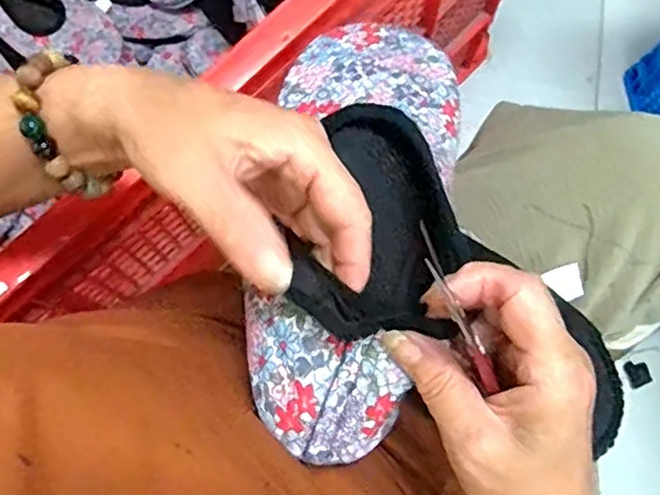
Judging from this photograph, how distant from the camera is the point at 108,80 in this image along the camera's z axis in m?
0.263

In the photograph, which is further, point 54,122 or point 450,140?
point 450,140

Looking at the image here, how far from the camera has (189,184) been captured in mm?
230

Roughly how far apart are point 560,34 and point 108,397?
102.3 cm

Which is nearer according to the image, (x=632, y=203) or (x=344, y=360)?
(x=344, y=360)

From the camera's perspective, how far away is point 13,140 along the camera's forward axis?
0.291m

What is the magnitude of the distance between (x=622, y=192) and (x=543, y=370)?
0.193m

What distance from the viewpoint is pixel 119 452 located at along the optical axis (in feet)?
0.742

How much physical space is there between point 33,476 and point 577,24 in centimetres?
108.4

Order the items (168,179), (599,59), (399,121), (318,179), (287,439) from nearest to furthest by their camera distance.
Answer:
(168,179) < (318,179) < (287,439) < (399,121) < (599,59)

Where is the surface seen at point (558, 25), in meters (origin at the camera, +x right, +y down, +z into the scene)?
(0.373, -0.361, 1.072)

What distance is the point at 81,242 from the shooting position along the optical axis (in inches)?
16.21

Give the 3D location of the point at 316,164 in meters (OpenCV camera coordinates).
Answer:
(-0.005, -0.032, 0.255)

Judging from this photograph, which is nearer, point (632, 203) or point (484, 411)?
point (484, 411)

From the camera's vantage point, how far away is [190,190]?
0.230 metres

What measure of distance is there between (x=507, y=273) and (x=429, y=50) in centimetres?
20.3

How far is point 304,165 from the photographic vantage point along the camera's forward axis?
0.833ft

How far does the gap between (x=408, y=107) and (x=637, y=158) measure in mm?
144

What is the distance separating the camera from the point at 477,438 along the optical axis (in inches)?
9.82

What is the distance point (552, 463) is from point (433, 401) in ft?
0.161

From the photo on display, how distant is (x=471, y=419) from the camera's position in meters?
0.253

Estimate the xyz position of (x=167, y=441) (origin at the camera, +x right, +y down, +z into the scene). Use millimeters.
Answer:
(-56, 68, 236)

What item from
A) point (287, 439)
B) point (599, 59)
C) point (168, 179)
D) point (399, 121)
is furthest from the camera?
point (599, 59)
